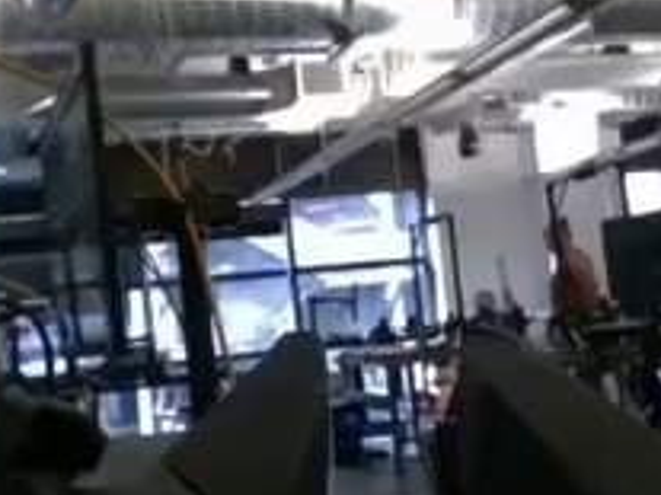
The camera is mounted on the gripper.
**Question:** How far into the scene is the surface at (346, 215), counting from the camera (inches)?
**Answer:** The range from the camera to the surface at (346, 215) is 213.6 inches.

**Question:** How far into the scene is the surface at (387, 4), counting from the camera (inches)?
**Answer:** The range from the camera to the surface at (387, 4) is 179.4 inches.

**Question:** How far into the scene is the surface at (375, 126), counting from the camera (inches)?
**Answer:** The range from the camera to the surface at (375, 126) is 210.6 inches.

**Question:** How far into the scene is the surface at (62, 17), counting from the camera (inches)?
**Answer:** The range from the camera to the surface at (62, 17) is 165.3 inches.

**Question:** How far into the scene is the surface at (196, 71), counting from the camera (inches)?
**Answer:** The range from the camera to the surface at (196, 71) is 204.2 inches.

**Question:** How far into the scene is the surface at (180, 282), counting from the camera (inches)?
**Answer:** The range from the camera to the surface at (180, 282) is 64.1 inches.

